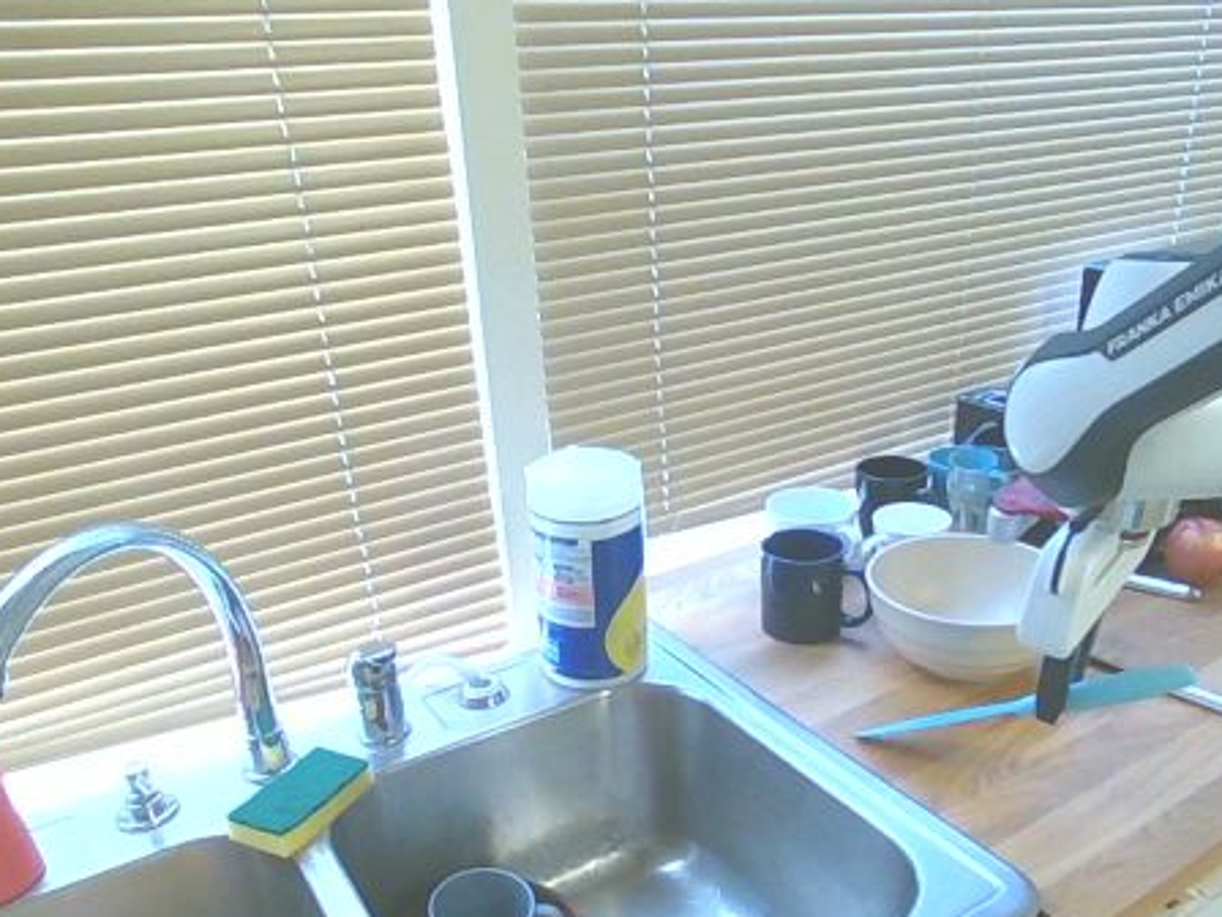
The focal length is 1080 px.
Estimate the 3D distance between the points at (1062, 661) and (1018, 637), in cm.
9.1
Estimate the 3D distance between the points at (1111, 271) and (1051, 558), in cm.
18.6
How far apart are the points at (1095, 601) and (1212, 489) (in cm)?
14.7
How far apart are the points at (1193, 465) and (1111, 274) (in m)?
0.155
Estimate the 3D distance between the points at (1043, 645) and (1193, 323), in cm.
26.9
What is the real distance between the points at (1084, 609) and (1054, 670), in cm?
9.4
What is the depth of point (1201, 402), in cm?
53.0
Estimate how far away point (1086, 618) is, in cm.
73.7
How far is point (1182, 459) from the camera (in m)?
0.594
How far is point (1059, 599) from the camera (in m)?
0.702
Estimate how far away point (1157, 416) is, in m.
0.545
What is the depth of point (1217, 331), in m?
0.499
